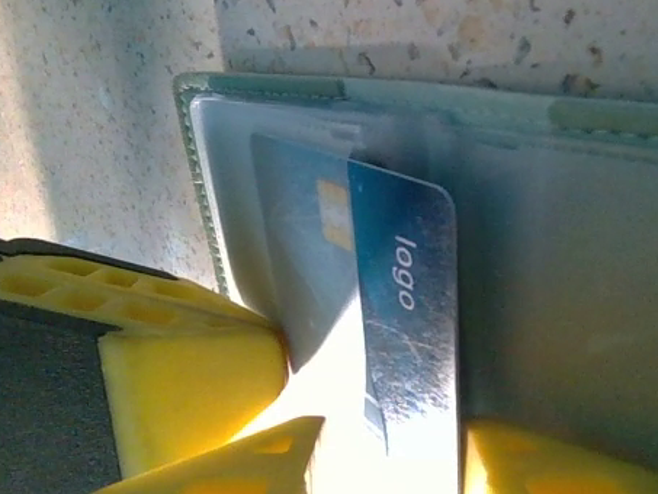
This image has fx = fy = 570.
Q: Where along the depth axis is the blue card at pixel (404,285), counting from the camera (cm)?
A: ~8.9 centimetres
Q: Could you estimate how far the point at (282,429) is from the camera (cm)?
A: ~8.5 centimetres
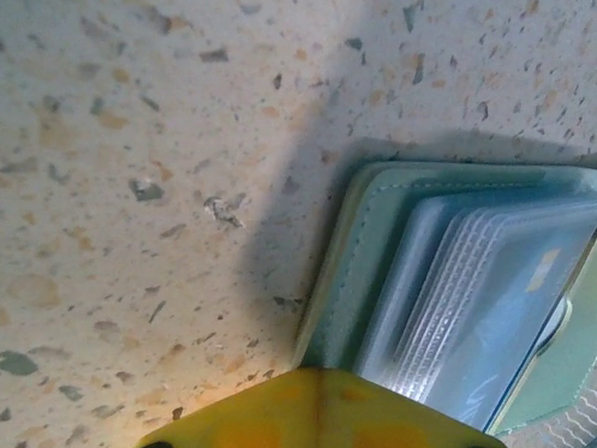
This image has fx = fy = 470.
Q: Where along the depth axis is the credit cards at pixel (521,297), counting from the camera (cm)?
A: ~10.3 centimetres
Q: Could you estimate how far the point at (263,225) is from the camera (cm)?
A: ~7.0 centimetres
